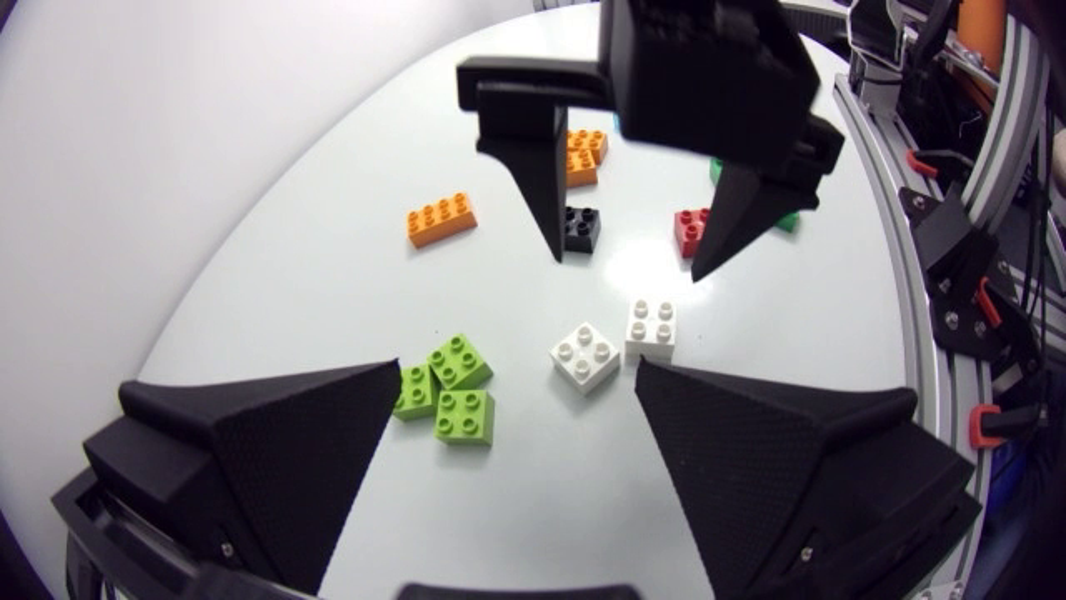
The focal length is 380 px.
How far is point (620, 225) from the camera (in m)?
0.303
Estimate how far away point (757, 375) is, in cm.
19.6
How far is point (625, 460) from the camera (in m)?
0.191
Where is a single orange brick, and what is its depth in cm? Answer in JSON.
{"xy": [443, 217], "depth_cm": 33.5}
